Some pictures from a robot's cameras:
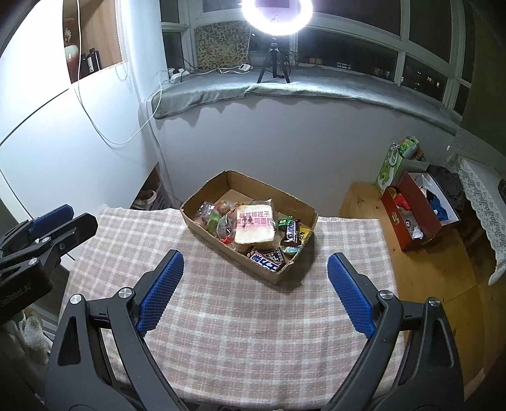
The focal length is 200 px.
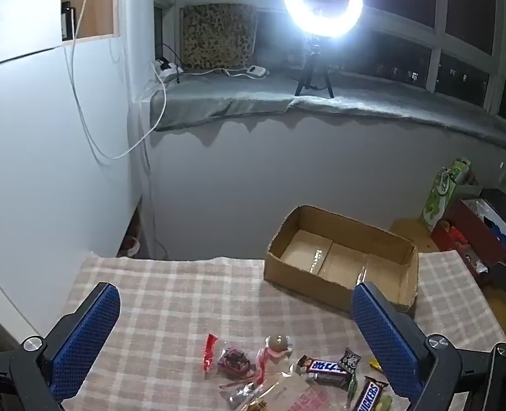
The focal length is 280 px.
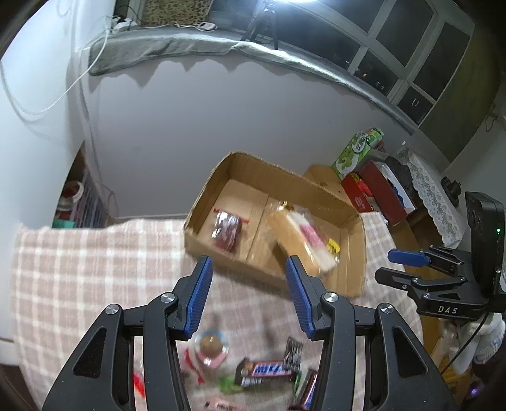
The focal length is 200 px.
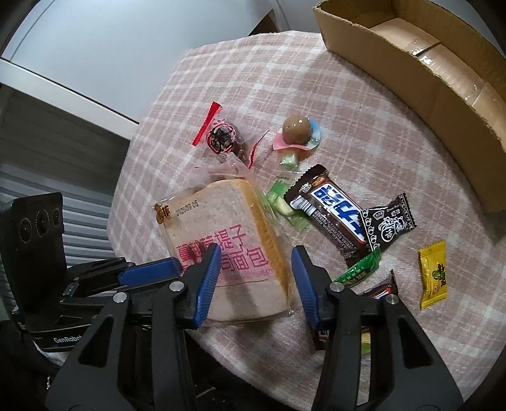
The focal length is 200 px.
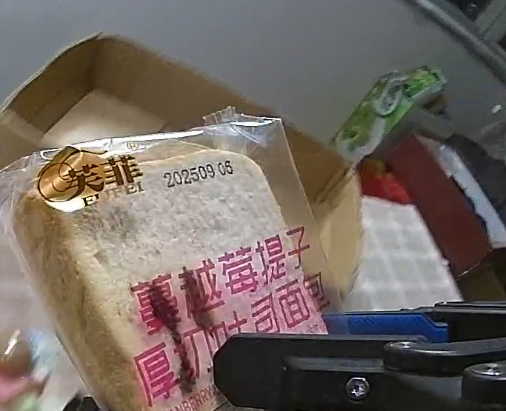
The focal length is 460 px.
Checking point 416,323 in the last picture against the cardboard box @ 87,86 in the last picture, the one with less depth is point 416,323 in the last picture.
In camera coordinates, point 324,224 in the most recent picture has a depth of 0.403 m.
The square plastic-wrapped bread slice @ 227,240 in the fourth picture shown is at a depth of 0.118 m.
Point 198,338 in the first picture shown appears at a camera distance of 0.270 m.
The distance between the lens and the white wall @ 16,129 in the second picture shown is 0.258 m.
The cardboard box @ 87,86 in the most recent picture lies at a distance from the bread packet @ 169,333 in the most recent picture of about 0.341 m.
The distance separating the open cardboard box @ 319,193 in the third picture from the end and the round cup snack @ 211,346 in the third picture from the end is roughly 0.284 m.
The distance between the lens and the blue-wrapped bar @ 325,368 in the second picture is 0.321 m.
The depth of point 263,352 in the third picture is 0.204 m.
